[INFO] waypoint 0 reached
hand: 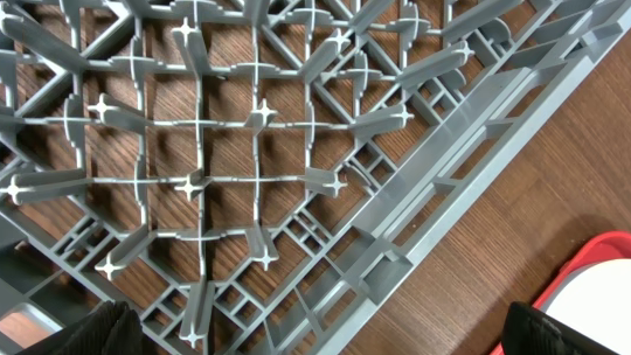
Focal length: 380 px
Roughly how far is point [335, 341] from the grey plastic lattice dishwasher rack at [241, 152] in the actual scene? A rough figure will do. around 15 centimetres
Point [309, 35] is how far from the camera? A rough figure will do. around 27 centimetres
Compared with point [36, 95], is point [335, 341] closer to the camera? yes
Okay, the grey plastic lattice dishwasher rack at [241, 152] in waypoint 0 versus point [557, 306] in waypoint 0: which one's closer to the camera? the grey plastic lattice dishwasher rack at [241, 152] in waypoint 0
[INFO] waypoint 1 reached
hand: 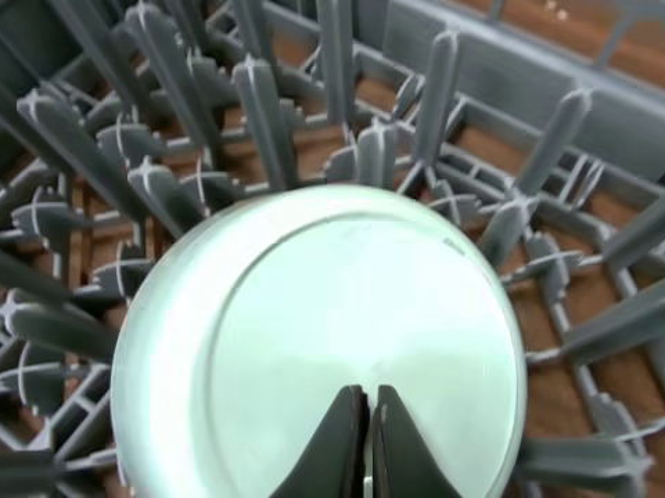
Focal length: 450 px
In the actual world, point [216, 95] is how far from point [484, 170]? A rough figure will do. around 16 centimetres
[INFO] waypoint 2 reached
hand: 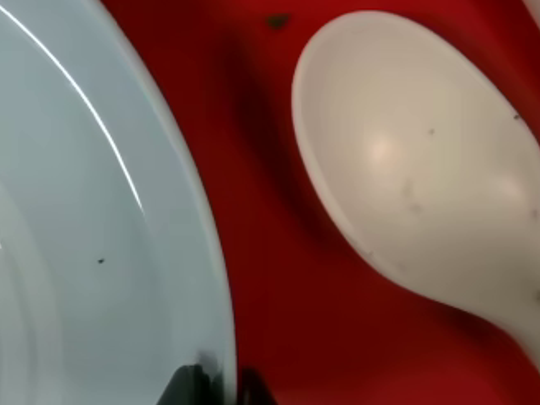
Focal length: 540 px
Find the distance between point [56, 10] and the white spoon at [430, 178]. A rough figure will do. around 7 centimetres
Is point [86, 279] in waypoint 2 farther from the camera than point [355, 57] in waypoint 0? no
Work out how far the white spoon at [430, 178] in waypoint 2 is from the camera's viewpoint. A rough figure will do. around 9 centimetres
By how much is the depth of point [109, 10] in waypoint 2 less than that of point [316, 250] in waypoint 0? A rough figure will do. 19 centimetres
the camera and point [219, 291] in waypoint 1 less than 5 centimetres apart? no
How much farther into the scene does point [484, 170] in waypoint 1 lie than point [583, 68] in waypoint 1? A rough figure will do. around 4 centimetres
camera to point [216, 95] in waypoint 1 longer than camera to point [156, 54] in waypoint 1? yes
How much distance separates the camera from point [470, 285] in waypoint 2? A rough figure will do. around 9 centimetres
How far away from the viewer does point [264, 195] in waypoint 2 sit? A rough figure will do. around 10 centimetres
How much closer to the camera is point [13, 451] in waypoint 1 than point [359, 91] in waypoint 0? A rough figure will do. 9 centimetres
